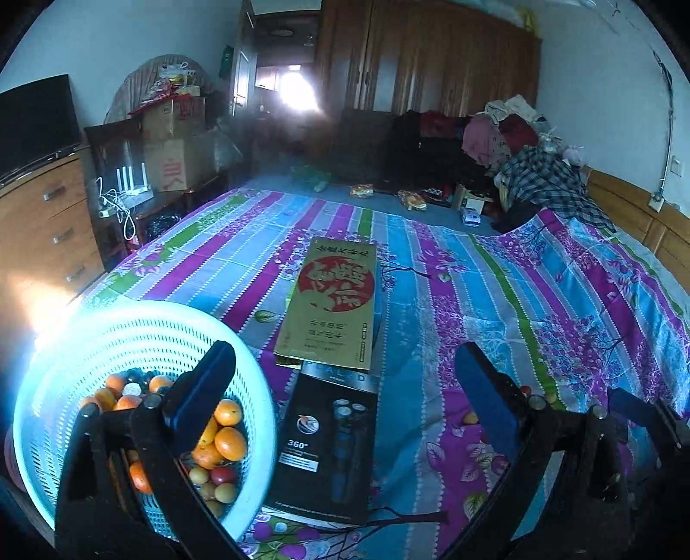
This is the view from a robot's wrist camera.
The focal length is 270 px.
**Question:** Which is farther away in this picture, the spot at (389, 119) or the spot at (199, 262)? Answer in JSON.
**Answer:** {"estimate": "spot at (389, 119)"}

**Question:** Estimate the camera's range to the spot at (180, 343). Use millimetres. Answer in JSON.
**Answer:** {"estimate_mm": 303}

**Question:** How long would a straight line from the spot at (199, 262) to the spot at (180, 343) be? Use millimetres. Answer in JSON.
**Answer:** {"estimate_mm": 317}

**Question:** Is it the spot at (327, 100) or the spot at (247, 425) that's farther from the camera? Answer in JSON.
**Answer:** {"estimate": "spot at (327, 100)"}

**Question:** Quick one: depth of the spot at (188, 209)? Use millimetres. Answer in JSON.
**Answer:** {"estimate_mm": 1349}

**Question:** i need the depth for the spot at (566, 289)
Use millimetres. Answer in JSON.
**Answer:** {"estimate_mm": 667}

